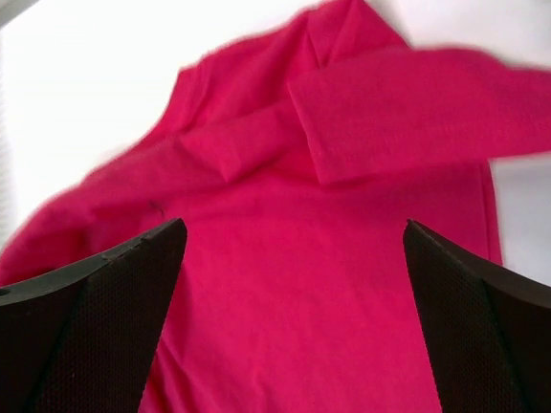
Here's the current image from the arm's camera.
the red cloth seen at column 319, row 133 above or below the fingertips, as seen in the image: Above.
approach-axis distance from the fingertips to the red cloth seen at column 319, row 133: 86mm.
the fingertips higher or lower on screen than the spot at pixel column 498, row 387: Higher.
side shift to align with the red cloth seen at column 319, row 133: Right 12mm.
